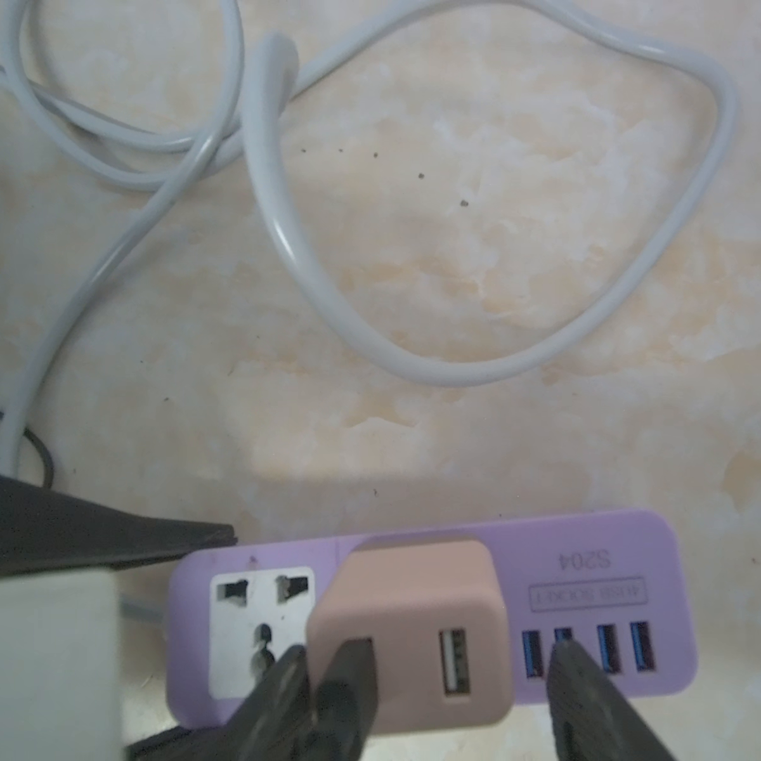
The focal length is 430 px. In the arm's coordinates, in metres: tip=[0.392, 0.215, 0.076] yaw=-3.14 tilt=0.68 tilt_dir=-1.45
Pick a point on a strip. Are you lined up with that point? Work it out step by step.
Strip: at (590, 593)
Where the gripper would land if lowered straight down: (437, 641)
Error right in the picture ≈ 0.039 m
Error up in the picture ≈ 0.006 m
Picture right, in the arm's axes = (cos(yaw), sin(yaw)) = (cos(-3.14), sin(-3.14)) = (-1.000, -0.002)
Picture up, in the arm's axes = (-sin(yaw), cos(yaw)) = (0.002, -1.000)
Move = error right * picture right + error up * picture up = 0.039 * (-1.000, -0.002) + 0.006 * (0.002, -1.000) = (-0.039, -0.006) m
Goal = tip + move = (0.392, 0.215) + (-0.039, -0.006) = (0.353, 0.209) m
Length of the move = sqrt((-0.039)^2 + (-0.006)^2) = 0.039 m
Lined up (within 0.02 m)? 0.039 >= 0.02, so no
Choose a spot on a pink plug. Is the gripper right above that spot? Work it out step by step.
Pink plug: at (412, 593)
Where the gripper would land if lowered straight down: (437, 641)
Error right in the picture ≈ -0.004 m
Error up in the picture ≈ 0.012 m
Picture right, in the arm's axes = (cos(yaw), sin(yaw)) = (cos(-3.14), sin(-3.14)) = (-1.000, -0.002)
Picture up, in the arm's axes = (-sin(yaw), cos(yaw)) = (0.002, -1.000)
Move = error right * picture right + error up * picture up = -0.004 * (-1.000, -0.002) + 0.012 * (0.002, -1.000) = (0.004, -0.012) m
Goal = tip + move = (0.392, 0.215) + (0.004, -0.012) = (0.396, 0.203) m
Length of the move = sqrt(0.004^2 + (-0.012)^2) = 0.013 m
Lined up (within 0.02 m)? 0.013 < 0.02, so yes
